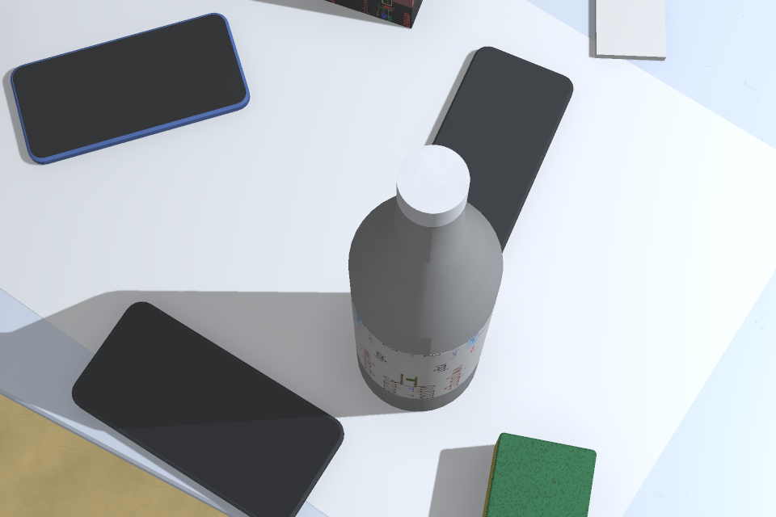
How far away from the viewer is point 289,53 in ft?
2.92

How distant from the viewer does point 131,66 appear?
87.8cm

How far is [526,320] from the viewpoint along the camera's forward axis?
0.83 m

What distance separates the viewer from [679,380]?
2.699 feet

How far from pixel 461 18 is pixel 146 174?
0.23m

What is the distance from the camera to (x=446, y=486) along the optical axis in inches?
31.61

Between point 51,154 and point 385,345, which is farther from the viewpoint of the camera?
point 51,154

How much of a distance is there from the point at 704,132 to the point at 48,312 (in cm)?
43.9

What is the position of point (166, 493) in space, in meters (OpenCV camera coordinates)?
(-0.289, 0.308, 1.738)

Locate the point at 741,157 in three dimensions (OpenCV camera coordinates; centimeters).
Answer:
(23.1, -6.6, 86.7)

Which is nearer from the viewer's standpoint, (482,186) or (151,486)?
(482,186)

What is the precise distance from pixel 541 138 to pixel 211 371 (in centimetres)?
25.9

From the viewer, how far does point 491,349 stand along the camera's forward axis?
2.719ft

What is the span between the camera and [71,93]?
0.87m

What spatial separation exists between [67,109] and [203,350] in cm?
18.8

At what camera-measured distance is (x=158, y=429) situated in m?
0.81

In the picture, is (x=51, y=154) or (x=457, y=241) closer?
(x=457, y=241)

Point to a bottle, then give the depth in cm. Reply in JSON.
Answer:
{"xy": [423, 284], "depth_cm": 60.9}
